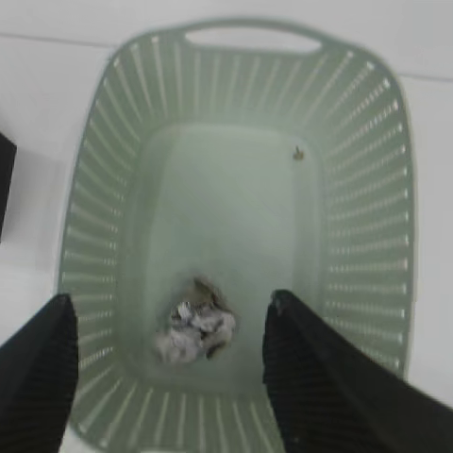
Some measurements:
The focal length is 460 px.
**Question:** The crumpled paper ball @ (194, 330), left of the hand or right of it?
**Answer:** right

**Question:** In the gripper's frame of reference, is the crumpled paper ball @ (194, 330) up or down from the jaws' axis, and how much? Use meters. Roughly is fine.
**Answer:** down: 0.11

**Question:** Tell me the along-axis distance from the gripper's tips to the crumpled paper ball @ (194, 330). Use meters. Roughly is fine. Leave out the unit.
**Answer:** 0.13

